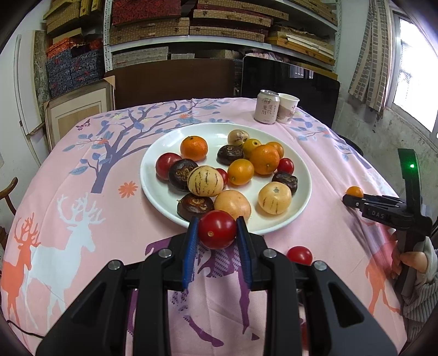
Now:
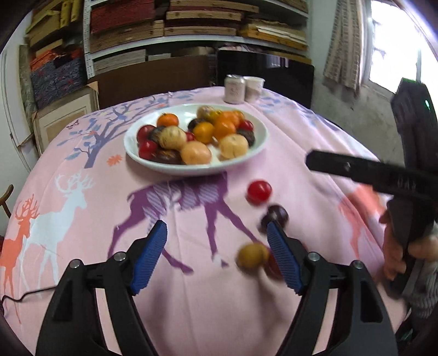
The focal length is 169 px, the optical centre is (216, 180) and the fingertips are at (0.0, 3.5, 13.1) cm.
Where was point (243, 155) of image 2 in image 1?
[285, 210]
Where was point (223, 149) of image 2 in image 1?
[264, 202]
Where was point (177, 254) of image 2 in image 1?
[207, 327]
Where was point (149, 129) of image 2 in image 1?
[173, 160]
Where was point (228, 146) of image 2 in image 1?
[271, 201]
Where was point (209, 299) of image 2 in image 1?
out of view
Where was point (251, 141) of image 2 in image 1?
[294, 190]
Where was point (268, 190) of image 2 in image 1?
[308, 258]
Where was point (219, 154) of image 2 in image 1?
[256, 202]
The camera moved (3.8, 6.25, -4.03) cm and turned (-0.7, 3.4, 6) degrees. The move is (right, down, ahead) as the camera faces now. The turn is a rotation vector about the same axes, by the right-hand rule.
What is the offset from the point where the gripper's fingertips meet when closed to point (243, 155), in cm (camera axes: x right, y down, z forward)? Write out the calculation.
Match in image 1: (285, 210)
Lens distortion: small
With the camera's turn undone = (285, 210) rotated by (0.7, -3.4, -6) degrees = (276, 201)
Shift in y = 201 − 155 = 46 px
Pixels from centre = 201 − 180 = 21 px
Depth = (focal length × move down − pixels from centre × move ahead) / shift = (169 × 6.25 − 21 × (-4.03)) / 46 = (1056.25 − (-84.63)) / 46 = 1140.88 / 46 = 24.8 cm
Right of the camera = (x − centre x) × depth / focal length = (243 − 216) × 24.8 / 169 = 4.0 cm
Down from the camera = (y − centre y) × depth / focal length = (155 − 180) × 24.8 / 169 = -3.7 cm
From the fingertips = (right, down, depth) − fingertips = (4.0, -3.7, 24.8) − (0.0, 3.5, 13.1) = (4.0, -7.2, 11.7) cm
Between the fingers? no
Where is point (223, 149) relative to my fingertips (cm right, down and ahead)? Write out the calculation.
Match in image 1: (264, 202)
Lens distortion: small
With the camera's turn undone = (264, 202) rotated by (0.7, -3.4, -6) degrees = (255, 195)
Shift in y = 195 − 149 = 46 px
Pixels from centre = 195 − 180 = 15 px
Depth = (focal length × move down − pixels from centre × move ahead) / shift = (169 × 6.25 − 15 × (-4.03)) / 46 = (1056.25 − (-60.45)) / 46 = 1116.7 / 46 = 24.3 cm
Right of the camera = (x − centre x) × depth / focal length = (223 − 216) × 24.3 / 169 = 1.0 cm
Down from the camera = (y − centre y) × depth / focal length = (149 − 180) × 24.3 / 169 = -4.5 cm
From the fingertips = (right, down, depth) − fingertips = (1.0, -4.5, 24.3) − (0.0, 3.5, 13.1) = (1.0, -8.0, 11.2) cm
Between the fingers? no
